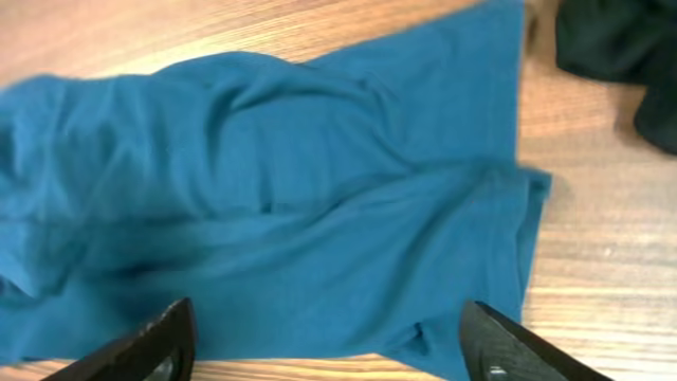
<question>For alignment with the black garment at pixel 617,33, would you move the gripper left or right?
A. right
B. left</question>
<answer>A</answer>
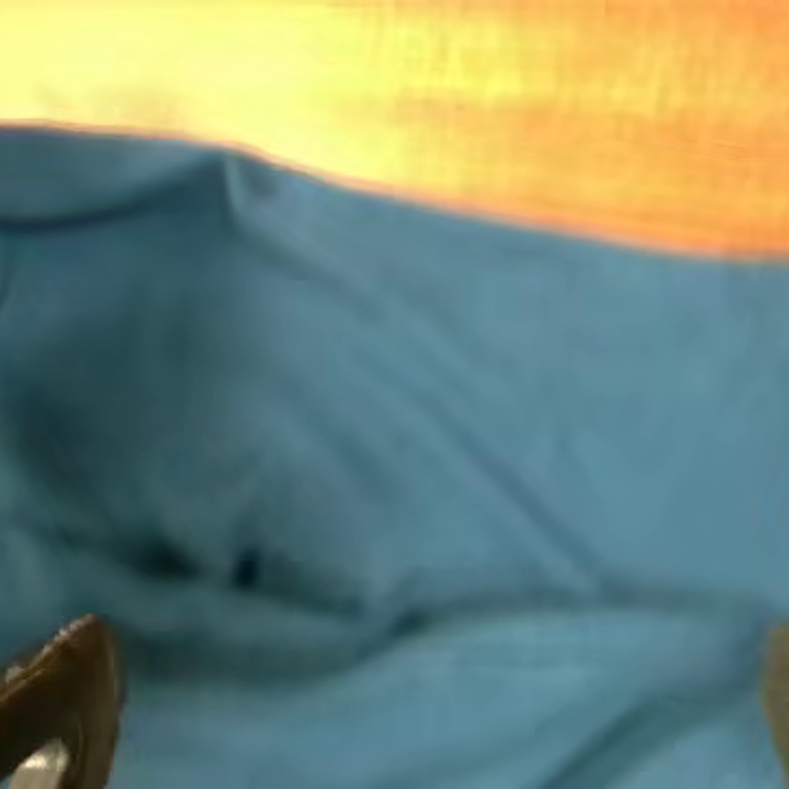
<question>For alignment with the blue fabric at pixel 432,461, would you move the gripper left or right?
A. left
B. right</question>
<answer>A</answer>
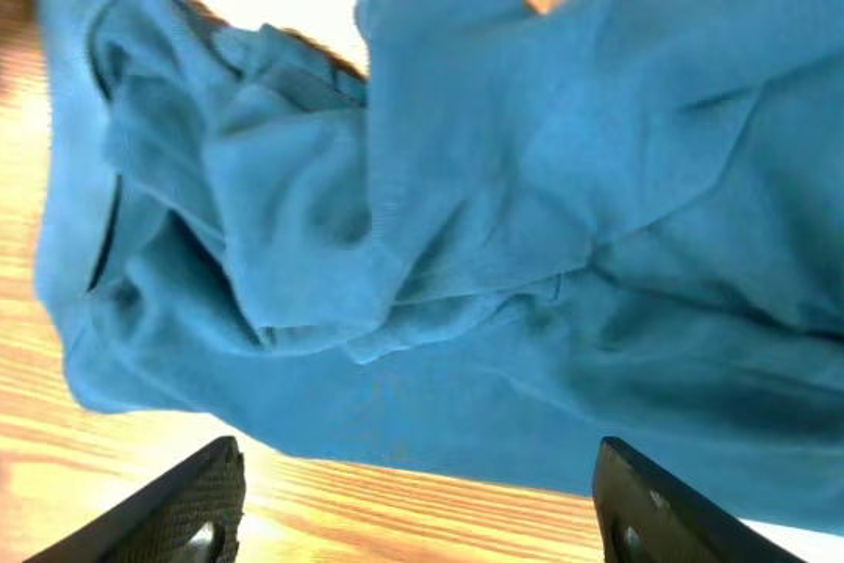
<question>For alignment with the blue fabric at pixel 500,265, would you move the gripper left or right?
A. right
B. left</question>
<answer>A</answer>
